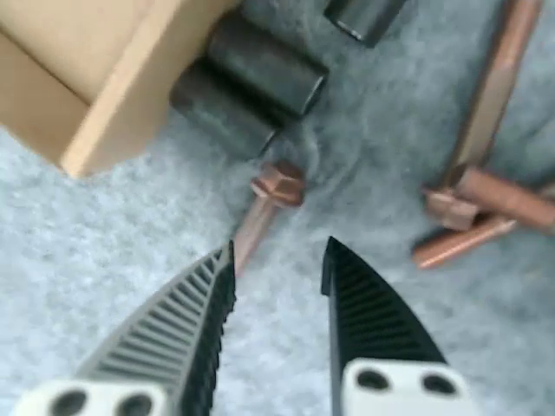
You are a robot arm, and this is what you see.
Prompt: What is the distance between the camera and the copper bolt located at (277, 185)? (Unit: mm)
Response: 138

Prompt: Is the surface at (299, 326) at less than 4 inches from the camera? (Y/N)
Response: N

